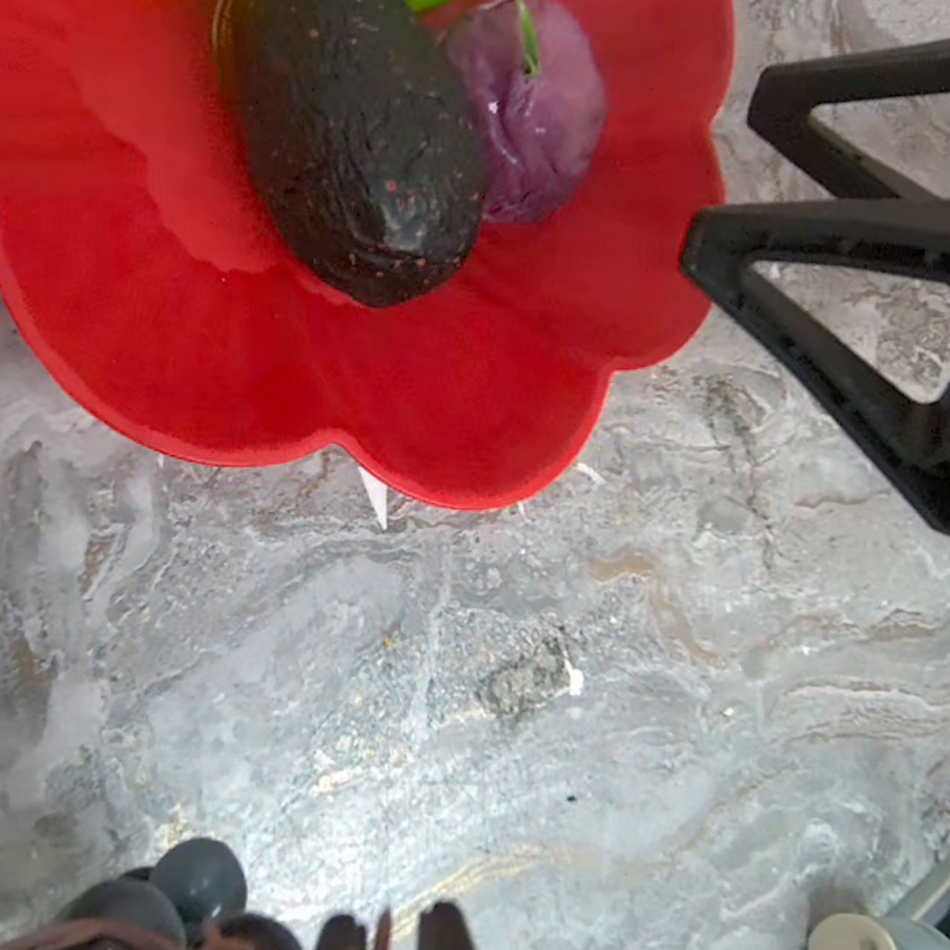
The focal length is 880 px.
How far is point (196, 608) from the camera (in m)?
0.232
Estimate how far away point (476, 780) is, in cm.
26.9
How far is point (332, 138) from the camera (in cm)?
20.7
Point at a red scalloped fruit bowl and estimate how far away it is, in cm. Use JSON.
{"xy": [46, 81], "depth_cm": 21.6}
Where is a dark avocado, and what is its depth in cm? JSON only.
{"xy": [341, 81], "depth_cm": 20.8}
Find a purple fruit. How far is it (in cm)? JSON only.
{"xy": [523, 59], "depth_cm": 23.0}
